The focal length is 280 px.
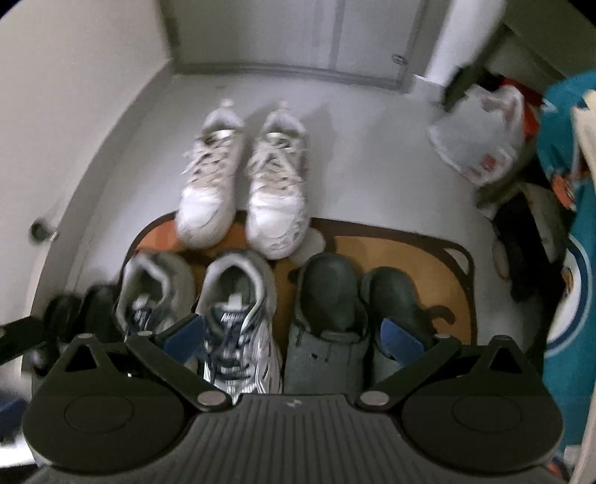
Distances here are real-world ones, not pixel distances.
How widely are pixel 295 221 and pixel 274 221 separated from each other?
33 mm

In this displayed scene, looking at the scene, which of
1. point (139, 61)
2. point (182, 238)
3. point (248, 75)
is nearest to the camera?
point (182, 238)

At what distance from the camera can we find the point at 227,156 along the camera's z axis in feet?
1.45

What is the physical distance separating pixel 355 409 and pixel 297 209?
0.40 metres

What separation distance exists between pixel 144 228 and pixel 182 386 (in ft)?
1.66

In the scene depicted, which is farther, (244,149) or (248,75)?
(248,75)

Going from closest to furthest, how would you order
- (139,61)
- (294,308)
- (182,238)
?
(294,308) → (182,238) → (139,61)

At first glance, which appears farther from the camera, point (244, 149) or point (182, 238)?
point (244, 149)

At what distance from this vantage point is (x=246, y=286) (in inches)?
13.43

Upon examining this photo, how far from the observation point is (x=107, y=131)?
48.9 cm

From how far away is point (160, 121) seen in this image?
618 mm

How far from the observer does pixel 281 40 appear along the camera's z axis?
2.022 feet

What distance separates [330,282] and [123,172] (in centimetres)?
53.0

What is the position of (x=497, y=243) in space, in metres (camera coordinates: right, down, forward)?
(0.458, -0.020, 0.507)

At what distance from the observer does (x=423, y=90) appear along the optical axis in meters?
0.68

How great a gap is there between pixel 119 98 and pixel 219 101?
275 millimetres

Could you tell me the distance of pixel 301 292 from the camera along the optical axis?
0.40 meters

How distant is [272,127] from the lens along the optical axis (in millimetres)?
489

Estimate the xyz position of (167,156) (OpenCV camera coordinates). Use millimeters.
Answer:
(-294, -220, 563)

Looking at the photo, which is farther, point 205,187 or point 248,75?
point 248,75

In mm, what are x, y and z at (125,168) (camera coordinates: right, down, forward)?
(-405, -199, 547)

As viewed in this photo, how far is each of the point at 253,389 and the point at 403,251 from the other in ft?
1.16

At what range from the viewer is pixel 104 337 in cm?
31.9
